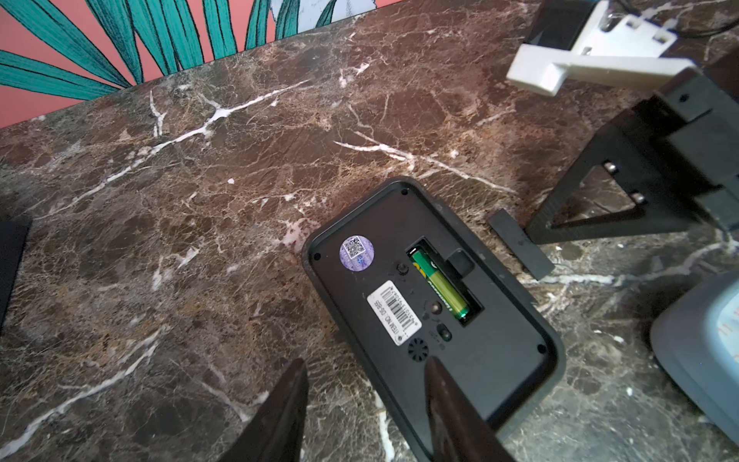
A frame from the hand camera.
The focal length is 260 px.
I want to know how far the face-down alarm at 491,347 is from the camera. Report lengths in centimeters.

Approximately 15.0cm

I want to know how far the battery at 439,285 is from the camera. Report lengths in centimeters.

Approximately 17.1cm

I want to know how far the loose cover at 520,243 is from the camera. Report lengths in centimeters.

Approximately 20.3cm

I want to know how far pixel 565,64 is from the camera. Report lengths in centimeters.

Approximately 15.5cm

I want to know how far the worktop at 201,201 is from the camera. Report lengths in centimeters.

Approximately 24.1cm

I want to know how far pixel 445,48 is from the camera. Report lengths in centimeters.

Approximately 29.7cm

